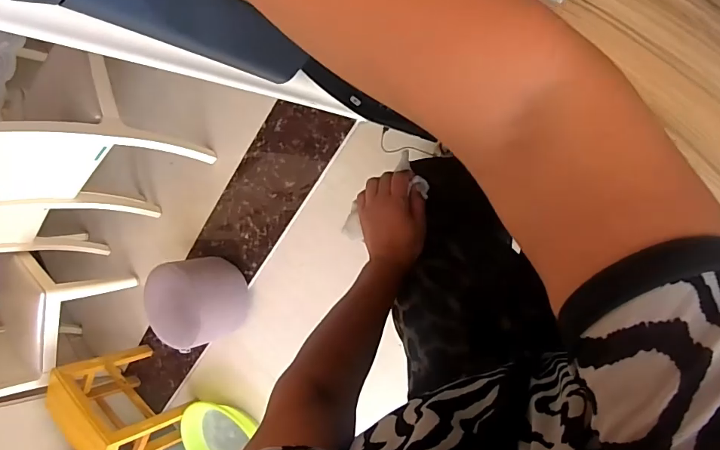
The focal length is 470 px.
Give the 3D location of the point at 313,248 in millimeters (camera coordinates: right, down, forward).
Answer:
(-132, 67, 1329)

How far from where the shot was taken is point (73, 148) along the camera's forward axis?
3.624 ft

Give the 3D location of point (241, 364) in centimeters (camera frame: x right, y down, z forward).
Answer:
(-38.9, 48.8, 150.6)

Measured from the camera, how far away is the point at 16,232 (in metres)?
1.348

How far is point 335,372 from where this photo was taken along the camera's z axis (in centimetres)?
44.5

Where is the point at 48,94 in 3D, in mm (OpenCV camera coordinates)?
(-1016, -382, 1225)

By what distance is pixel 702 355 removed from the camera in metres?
0.111

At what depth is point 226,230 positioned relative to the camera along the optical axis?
1464 millimetres

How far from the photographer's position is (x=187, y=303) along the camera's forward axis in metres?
1.256

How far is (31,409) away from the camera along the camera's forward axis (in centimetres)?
129.7

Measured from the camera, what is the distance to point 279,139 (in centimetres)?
135.0

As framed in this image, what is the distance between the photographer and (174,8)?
0.277 m
